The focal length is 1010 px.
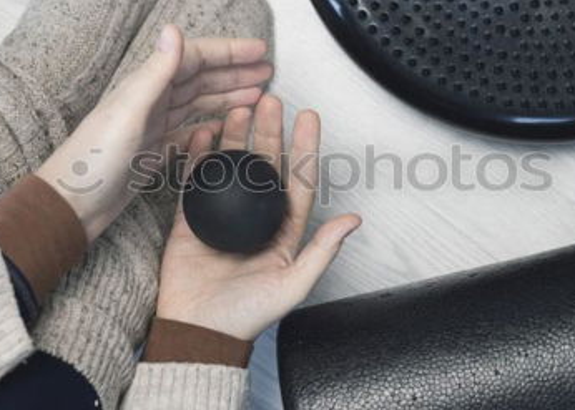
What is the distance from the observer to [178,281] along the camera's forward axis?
0.75 meters

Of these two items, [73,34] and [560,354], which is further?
[73,34]

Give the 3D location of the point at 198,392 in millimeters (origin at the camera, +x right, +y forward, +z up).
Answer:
(-62, 713, -132)

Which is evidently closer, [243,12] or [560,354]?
[560,354]

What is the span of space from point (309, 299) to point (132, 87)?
24 cm

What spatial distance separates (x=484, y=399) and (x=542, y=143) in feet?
0.73

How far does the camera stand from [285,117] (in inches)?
32.3

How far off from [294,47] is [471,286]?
0.84 ft

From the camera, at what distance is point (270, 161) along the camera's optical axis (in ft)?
2.41

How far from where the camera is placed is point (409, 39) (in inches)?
29.6

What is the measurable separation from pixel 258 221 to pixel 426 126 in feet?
0.61

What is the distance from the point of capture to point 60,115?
0.76 meters

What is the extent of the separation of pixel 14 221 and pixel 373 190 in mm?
289

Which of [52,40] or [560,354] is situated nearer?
[560,354]

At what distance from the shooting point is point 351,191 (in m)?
0.81

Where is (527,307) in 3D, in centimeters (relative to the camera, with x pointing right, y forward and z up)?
(16, 67, -7)

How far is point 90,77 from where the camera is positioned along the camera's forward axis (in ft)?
2.59

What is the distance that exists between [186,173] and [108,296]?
0.37 ft

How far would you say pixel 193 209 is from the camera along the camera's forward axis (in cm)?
71

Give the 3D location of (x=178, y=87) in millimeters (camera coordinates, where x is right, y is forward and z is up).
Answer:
(-79, 734, 86)

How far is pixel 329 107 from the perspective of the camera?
0.82m
